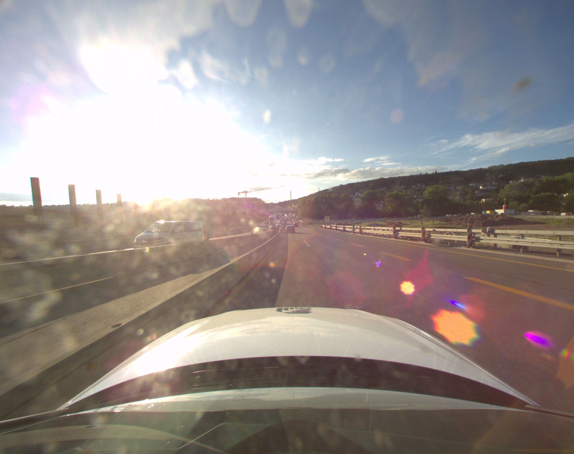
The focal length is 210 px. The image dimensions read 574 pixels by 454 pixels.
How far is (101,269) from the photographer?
6429 millimetres

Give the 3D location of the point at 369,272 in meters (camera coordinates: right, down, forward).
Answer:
(2.47, 1.46, 6.75)

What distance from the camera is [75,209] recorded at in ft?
72.4

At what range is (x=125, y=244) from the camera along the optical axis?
712 inches

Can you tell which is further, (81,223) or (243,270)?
(81,223)

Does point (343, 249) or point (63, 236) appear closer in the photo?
point (343, 249)

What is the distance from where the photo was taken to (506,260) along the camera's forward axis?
337 inches

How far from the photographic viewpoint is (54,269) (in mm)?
5336

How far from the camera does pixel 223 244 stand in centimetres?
1402

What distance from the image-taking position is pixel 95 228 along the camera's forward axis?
957 inches

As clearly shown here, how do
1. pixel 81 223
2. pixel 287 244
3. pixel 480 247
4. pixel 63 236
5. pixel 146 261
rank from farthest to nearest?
1. pixel 81 223
2. pixel 63 236
3. pixel 287 244
4. pixel 480 247
5. pixel 146 261

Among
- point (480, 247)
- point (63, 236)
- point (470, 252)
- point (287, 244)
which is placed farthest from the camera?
point (63, 236)

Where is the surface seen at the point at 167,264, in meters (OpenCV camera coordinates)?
(-5.27, 1.63, 9.20)

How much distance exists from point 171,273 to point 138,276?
3.13 feet

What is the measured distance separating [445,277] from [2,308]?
10146mm

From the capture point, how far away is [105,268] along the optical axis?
6.55m

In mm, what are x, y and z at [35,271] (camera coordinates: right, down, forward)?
(-5945, 1057, 5005)

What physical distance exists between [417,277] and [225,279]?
5324mm

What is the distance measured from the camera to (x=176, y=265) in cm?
891

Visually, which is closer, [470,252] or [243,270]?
[243,270]

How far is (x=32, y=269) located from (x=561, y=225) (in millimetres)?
100787

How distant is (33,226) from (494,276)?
3037 cm

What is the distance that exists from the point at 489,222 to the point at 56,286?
100395mm
